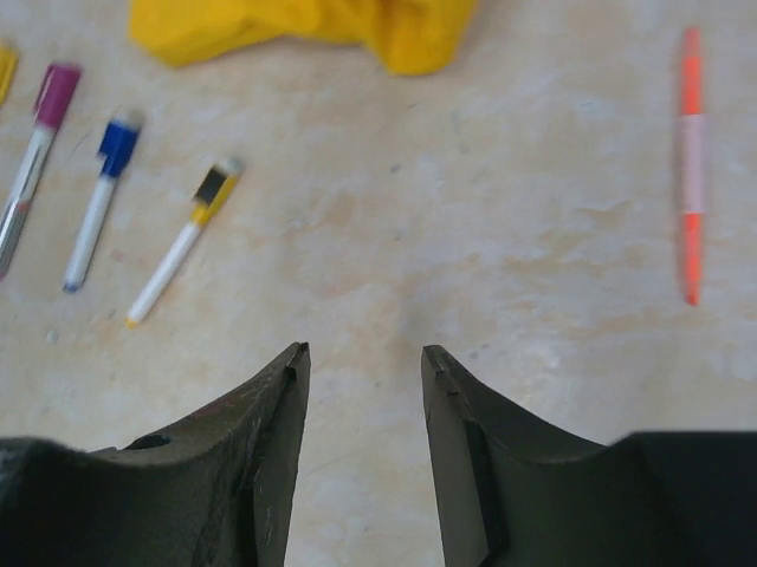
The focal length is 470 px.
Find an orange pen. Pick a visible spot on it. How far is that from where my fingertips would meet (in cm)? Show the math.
Where the fingertips would meet: pixel (366, 350), depth ≈ 14.9 cm
Orange pen: pixel (691, 165), depth ≈ 22.9 cm
Ahead = object depth - fingertip depth = 22.9 - 14.9 = 8.0 cm
Right of the fingertips ≈ 16.0 cm
Down from the fingertips ≈ -8.1 cm
Distance = √(ahead² + right² + down²) = √(8.0² + 16.0² + (-8.1)²) = 19.6 cm
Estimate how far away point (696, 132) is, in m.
0.23
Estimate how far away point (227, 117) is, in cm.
26.6
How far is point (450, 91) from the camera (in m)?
0.25
